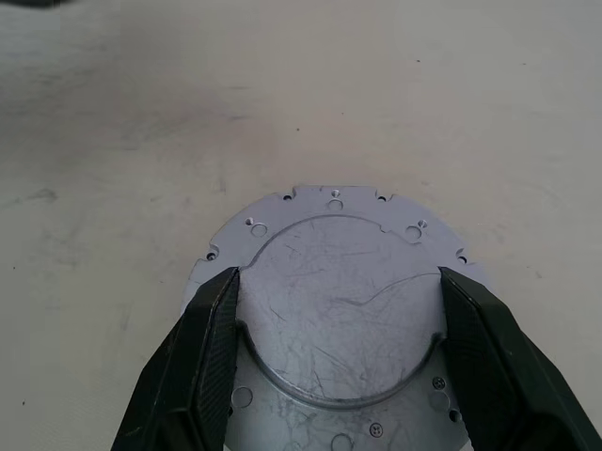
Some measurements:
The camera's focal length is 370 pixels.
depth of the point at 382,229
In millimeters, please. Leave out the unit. 109
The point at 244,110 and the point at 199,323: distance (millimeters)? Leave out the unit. 137
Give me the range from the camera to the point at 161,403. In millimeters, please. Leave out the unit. 62
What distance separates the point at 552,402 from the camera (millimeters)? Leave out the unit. 61
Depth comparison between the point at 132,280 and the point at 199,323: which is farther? point at 132,280
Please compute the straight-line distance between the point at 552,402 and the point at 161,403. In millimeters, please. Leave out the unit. 66
